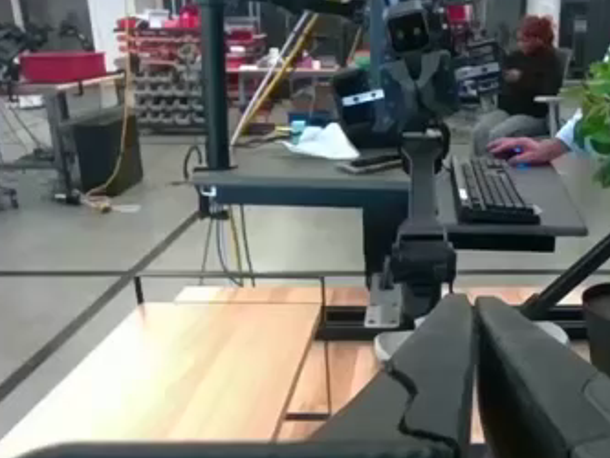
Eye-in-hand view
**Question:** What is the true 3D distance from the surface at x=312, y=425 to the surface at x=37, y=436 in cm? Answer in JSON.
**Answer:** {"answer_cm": 29.8}

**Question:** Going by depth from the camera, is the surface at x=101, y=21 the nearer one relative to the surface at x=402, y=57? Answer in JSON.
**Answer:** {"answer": false}

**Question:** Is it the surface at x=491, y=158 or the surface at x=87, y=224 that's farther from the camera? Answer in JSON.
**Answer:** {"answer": "surface at x=87, y=224"}

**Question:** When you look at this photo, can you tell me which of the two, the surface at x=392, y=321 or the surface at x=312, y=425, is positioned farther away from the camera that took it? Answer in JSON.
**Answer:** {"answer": "surface at x=392, y=321"}

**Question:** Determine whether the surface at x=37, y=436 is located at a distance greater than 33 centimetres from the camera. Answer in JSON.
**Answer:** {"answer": true}

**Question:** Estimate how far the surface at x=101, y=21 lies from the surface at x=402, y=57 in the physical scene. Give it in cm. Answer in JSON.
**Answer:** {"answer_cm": 517.2}

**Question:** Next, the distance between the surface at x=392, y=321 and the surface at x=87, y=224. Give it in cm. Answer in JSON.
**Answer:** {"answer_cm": 353.3}

